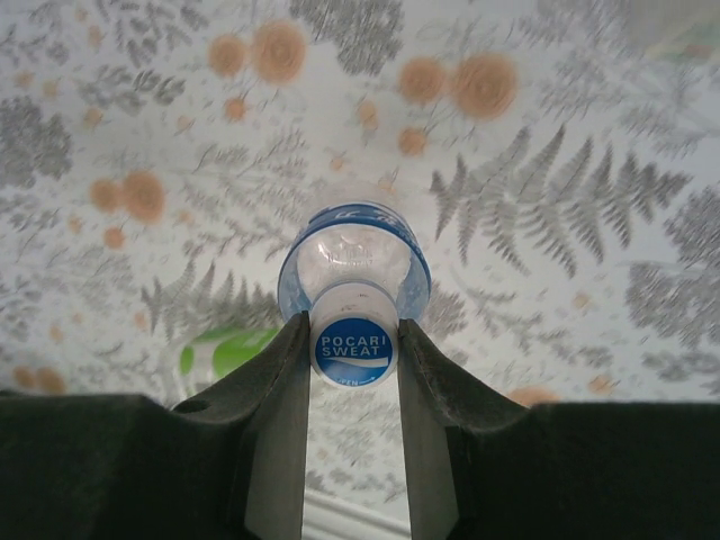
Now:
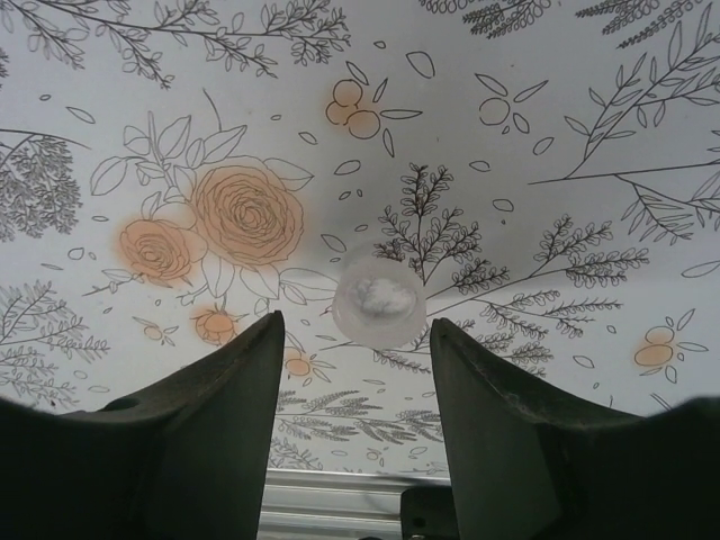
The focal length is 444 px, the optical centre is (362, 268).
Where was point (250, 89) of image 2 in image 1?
[562, 366]
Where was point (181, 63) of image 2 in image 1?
[539, 350]
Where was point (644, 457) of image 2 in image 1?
on the gripper
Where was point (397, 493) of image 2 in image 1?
out of view
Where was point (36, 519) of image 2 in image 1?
on the gripper
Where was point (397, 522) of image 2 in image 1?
out of view
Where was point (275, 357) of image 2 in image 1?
on the gripper
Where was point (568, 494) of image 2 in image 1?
on the gripper
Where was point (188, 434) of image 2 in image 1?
on the gripper
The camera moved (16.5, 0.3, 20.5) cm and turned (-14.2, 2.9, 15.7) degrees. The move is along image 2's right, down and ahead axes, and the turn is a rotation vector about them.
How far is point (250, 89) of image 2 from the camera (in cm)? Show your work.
In image 1: (562, 366)
Lens distortion: small
Corrected for the turn = (562, 366) rotated by (14.2, -2.9, -15.7) degrees = (538, 202)
Disparity in x = 538 - 250 = 288 px
Pixels from centre = 538 - 362 = 176 px
Depth = (focal length × move right - pixels from centre × move ahead) / disparity = (444 × 16.5 - 176 × 20.5) / 288 = (7326 - 3608) / 288 = 3718 / 288 = 12.9 cm
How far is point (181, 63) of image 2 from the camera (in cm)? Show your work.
In image 1: (539, 350)
Lens distortion: small
Corrected for the turn = (539, 350) rotated by (14.2, -2.9, -15.7) degrees = (514, 193)
Disparity in x = 514 - 181 = 333 px
Pixels from centre = 514 - 362 = 152 px
Depth = (focal length × move right - pixels from centre × move ahead) / disparity = (444 × 16.5 - 152 × 20.5) / 333 = (7326 - 3116) / 333 = 4210 / 333 = 12.6 cm
